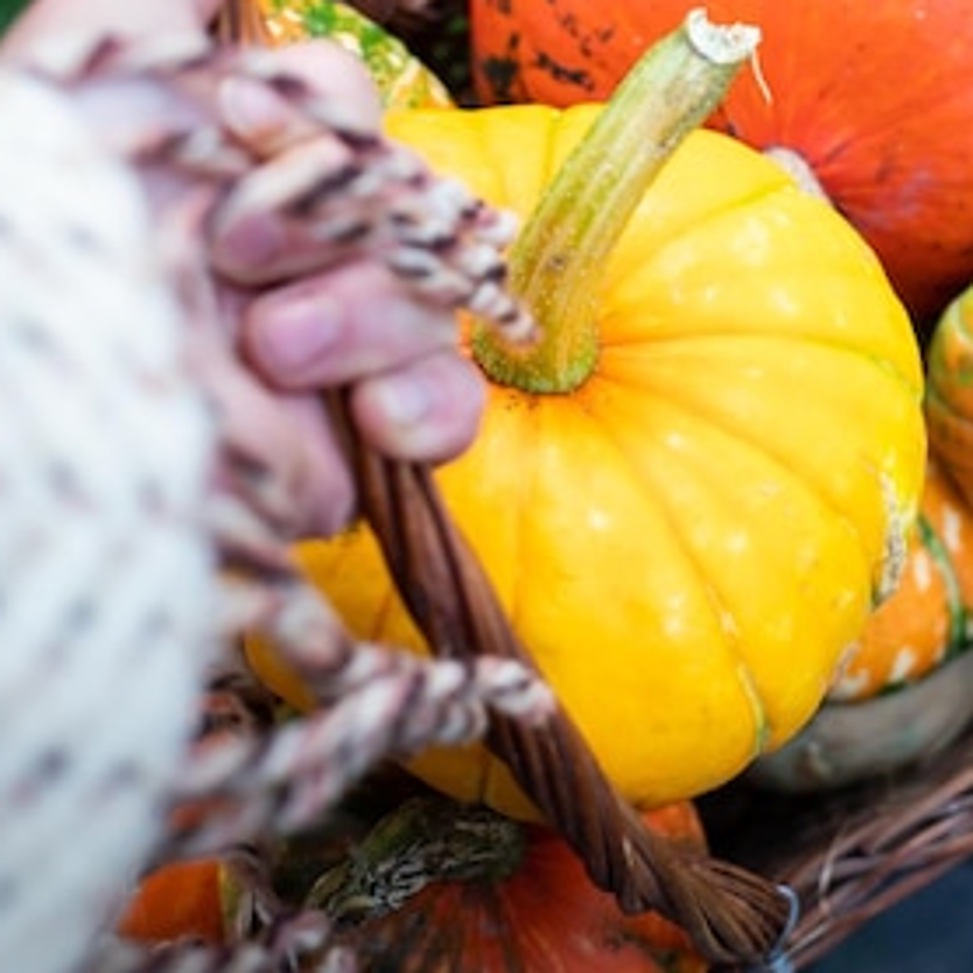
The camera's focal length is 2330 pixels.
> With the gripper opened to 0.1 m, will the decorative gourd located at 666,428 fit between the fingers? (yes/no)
no
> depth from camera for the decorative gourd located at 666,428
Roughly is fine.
Roughly 0.43 m from the viewpoint.
